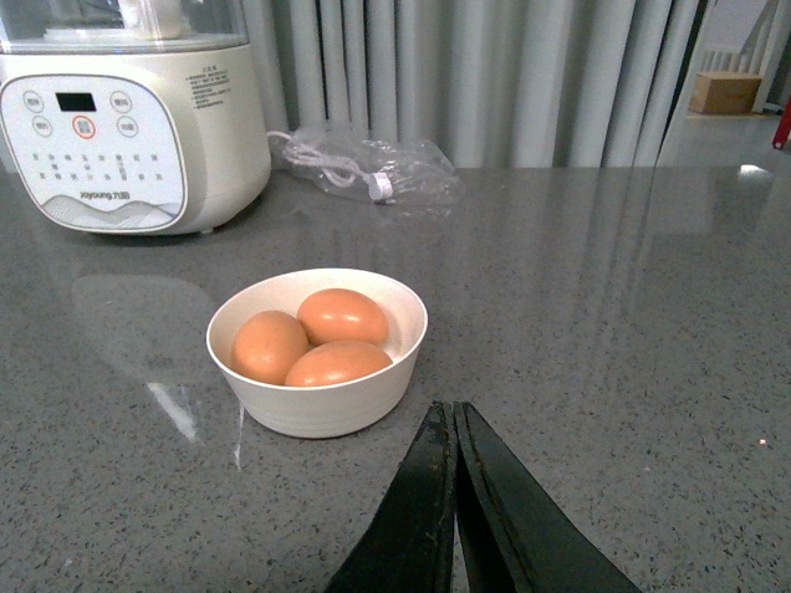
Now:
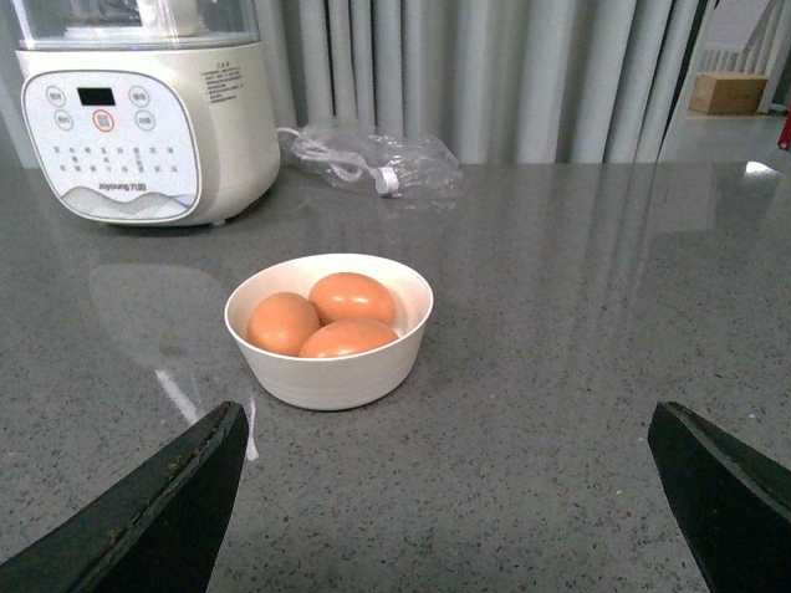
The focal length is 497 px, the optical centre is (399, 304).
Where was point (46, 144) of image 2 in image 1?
[24, 151]
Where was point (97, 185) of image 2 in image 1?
[78, 194]
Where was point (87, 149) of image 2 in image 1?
[67, 157]
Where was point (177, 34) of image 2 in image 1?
[161, 36]
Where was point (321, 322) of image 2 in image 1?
[310, 343]
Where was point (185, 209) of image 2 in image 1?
[171, 218]
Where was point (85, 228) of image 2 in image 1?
[67, 237]
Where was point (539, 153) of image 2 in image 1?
[536, 157]
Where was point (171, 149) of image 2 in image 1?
[155, 157]
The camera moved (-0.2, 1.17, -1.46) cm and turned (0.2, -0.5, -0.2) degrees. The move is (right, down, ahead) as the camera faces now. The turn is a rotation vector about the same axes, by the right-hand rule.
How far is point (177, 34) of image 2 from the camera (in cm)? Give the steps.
Same point in image 1: (161, 36)
Lens distortion: small
Corrected for the turn = (161, 36) rotated by (-0.2, 0.5, 0.2) degrees = (168, 39)
Shift in x = 168 - 177 = -9 px, too small to triangulate
Depth by eye ≈ 42.0 cm
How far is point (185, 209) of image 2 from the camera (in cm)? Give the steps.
Same point in image 1: (171, 218)
Lens distortion: small
Corrected for the turn = (171, 218) rotated by (-0.2, 0.5, 0.2) degrees = (177, 219)
Shift in y = 219 - 209 = 10 px
Pixels from centre = 219 - 304 = -85 px
Depth = (focal length * move down - pixels from centre * move ahead) / shift = (497 * 1.17 - (-85) * (-1.46)) / 10 = (581.49 - 124.1) / 10 = 457.39 / 10 = 45.7 cm
